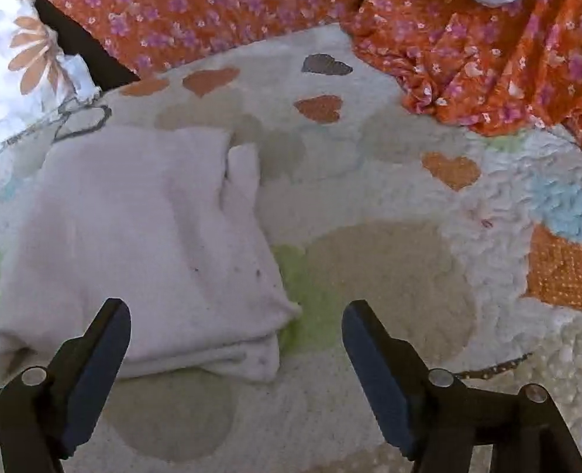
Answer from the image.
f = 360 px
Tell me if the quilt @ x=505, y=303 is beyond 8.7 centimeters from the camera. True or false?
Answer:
true
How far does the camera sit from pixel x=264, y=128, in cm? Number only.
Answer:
38.8
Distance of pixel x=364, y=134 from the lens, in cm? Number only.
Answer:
36.4
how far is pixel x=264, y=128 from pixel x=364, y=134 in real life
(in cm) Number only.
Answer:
11.1
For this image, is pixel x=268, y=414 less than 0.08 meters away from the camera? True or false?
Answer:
false
